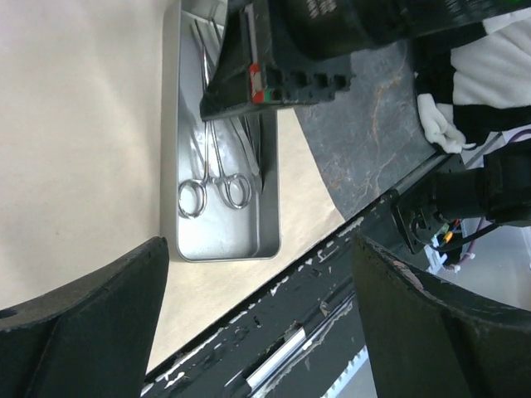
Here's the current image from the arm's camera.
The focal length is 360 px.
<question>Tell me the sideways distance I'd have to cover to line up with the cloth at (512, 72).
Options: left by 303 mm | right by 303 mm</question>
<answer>right by 303 mm</answer>
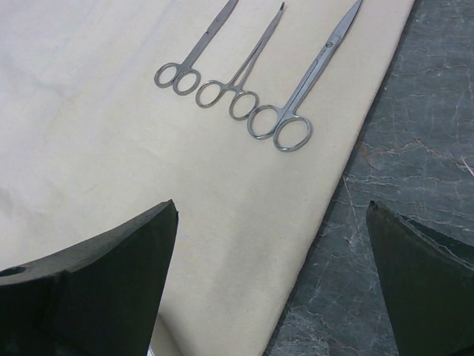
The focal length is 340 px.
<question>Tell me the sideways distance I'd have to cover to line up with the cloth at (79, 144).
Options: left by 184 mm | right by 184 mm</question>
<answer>left by 184 mm</answer>
